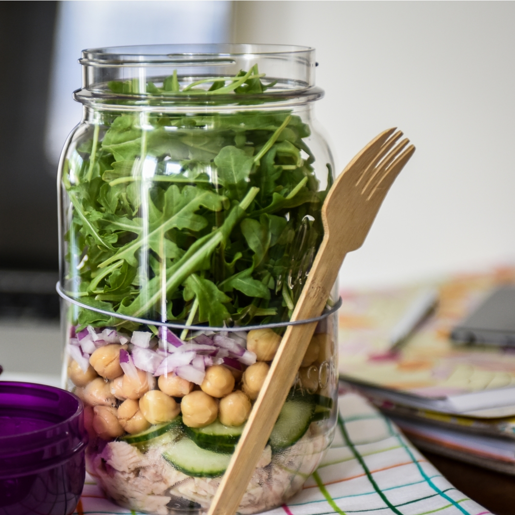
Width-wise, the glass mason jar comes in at 10 cm.
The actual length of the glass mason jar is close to 17 cm.
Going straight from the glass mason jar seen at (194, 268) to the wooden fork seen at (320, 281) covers 5 cm.
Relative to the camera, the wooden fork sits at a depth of 43 cm.
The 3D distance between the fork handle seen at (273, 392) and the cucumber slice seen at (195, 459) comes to 4 cm.
